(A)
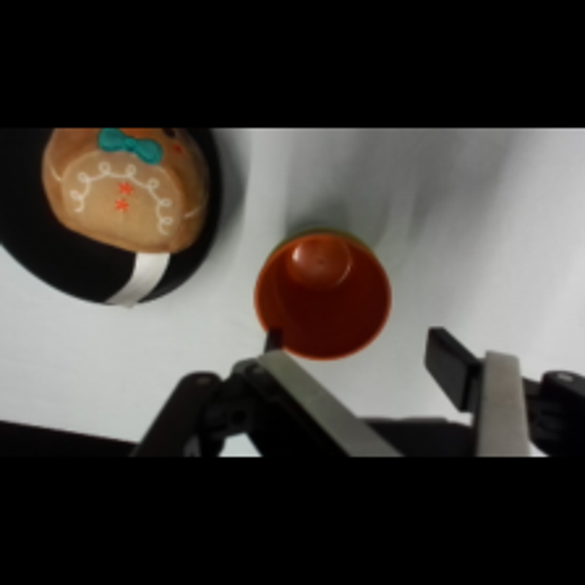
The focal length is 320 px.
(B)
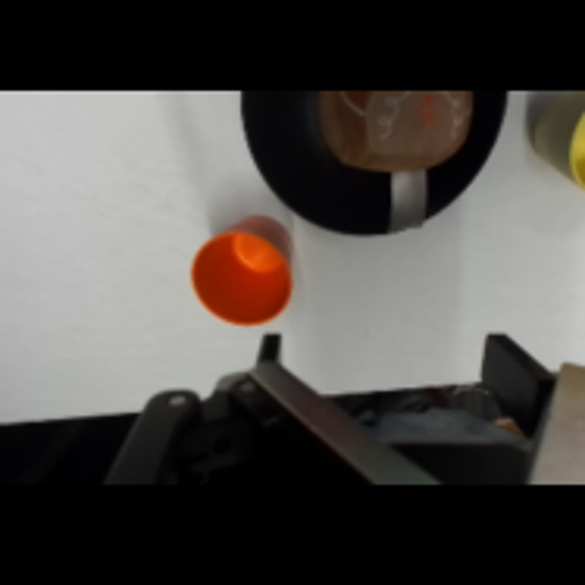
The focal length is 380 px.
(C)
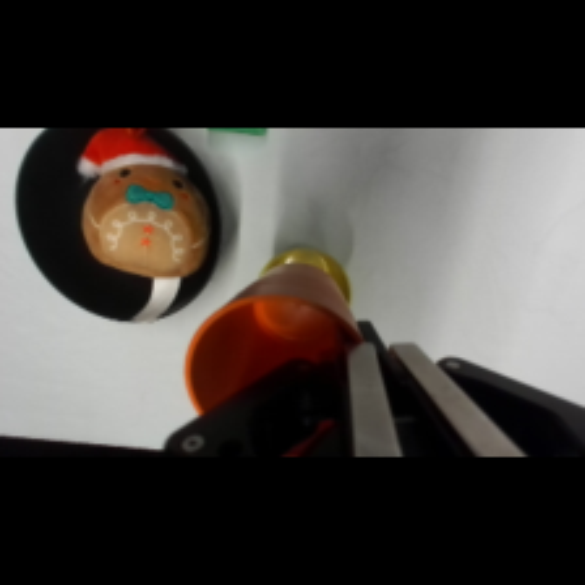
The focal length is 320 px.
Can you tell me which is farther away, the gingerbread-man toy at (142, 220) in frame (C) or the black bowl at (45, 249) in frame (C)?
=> Of the gingerbread-man toy at (142, 220) in frame (C) and the black bowl at (45, 249) in frame (C), the one farther from the camera is the black bowl.
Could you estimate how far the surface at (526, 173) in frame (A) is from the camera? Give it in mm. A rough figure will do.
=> The surface at (526, 173) in frame (A) lies at roughly 242mm from the camera.
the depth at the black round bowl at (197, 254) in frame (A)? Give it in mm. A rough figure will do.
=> By my estimate, the black round bowl at (197, 254) in frame (A) is 224mm from the camera.
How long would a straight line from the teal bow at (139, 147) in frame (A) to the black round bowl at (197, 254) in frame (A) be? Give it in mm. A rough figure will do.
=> The teal bow at (139, 147) in frame (A) and the black round bowl at (197, 254) in frame (A) are 73mm apart.
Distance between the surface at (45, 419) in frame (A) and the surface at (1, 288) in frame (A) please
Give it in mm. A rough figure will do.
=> From the surface at (45, 419) in frame (A) to the surface at (1, 288) in frame (A) it is 156mm.
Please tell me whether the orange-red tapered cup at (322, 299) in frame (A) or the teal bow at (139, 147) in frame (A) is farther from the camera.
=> Of the orange-red tapered cup at (322, 299) in frame (A) and the teal bow at (139, 147) in frame (A), the one sitting further away is the orange-red tapered cup.
